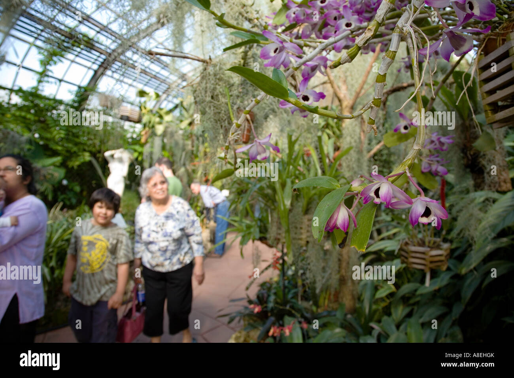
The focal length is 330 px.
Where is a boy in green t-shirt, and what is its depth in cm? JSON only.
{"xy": [98, 271], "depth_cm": 246.1}
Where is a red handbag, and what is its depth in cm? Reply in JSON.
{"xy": [131, 322], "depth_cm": 267.4}
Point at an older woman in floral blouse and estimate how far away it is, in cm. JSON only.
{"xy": [166, 254], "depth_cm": 274.8}
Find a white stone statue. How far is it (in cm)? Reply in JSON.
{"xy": [118, 176], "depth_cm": 345.4}
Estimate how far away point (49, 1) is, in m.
1.551
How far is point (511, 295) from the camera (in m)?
2.331
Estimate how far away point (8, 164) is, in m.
2.167
